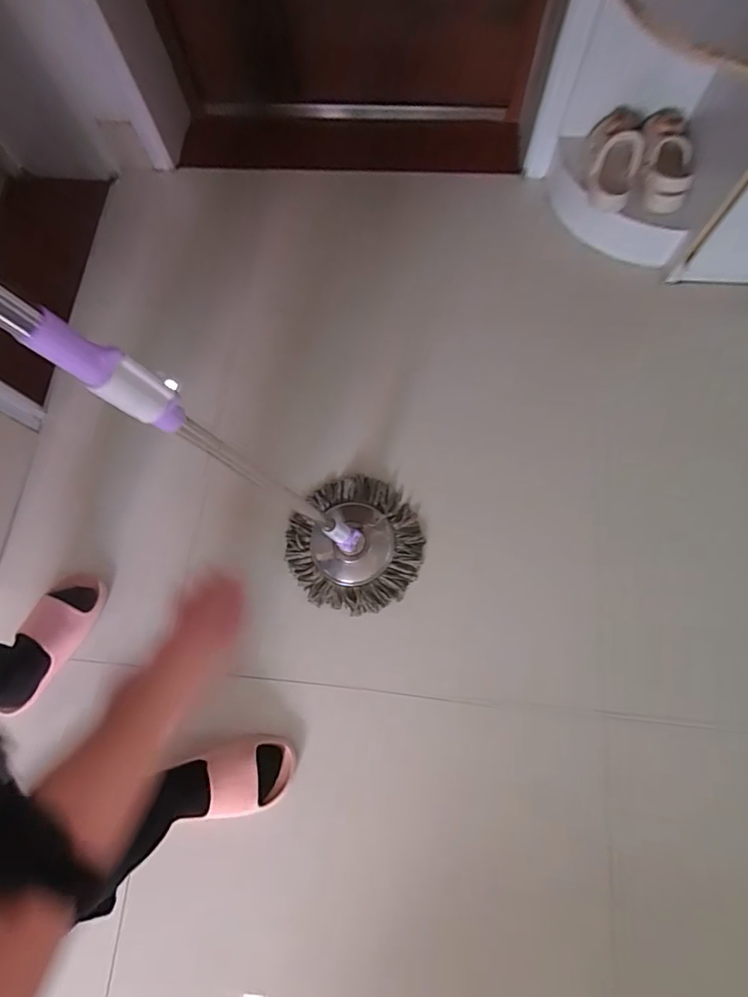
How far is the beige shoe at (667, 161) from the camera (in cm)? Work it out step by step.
Opposite edges: (667, 108), (667, 215)
True size across the line of sight ≈ 22.6 cm
Apparent size = 215 - 108 = 107 px
Focal length ≈ 480 px
Depth = focal length × true size / apparent size = 480 × 22.6 / 107 = 101.4 cm
